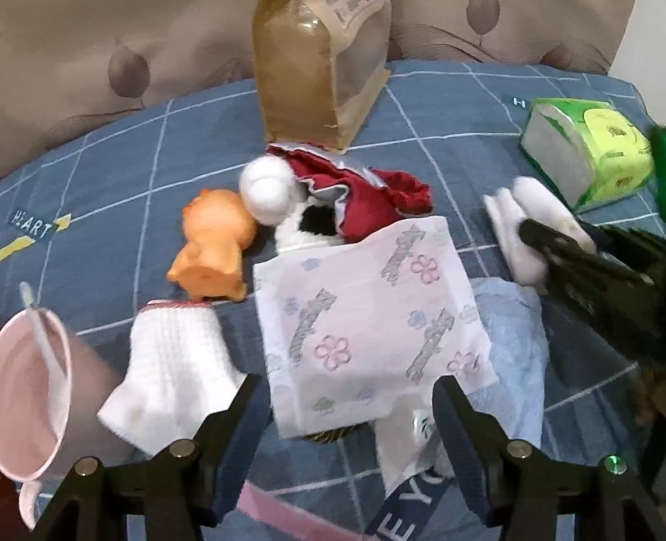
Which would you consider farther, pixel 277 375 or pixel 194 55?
pixel 194 55

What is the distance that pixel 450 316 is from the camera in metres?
0.144

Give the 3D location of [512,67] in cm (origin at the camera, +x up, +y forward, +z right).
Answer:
(29.6, 38.4, 25.1)

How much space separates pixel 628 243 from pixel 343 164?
0.195 meters

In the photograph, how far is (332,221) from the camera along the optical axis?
0.192 metres

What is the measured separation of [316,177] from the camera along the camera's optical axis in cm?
18.9

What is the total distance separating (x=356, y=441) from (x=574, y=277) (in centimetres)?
14.8

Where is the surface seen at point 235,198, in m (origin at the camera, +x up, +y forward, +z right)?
(0.048, 0.219, -0.065)

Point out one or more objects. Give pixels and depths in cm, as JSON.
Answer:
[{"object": "white knit cloth", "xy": [176, 366], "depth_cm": 16.2}, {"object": "floral tissue sheet", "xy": [368, 316], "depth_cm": 14.1}]

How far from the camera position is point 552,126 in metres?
0.236

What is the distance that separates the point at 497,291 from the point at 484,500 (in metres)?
0.125

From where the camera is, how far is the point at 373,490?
162 millimetres

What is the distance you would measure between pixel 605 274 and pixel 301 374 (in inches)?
6.29

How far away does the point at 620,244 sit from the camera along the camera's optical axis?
0.173 m

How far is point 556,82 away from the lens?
0.367m

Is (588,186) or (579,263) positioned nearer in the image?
(579,263)

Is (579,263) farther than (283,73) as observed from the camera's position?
No

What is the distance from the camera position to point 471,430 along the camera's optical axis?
0.079m
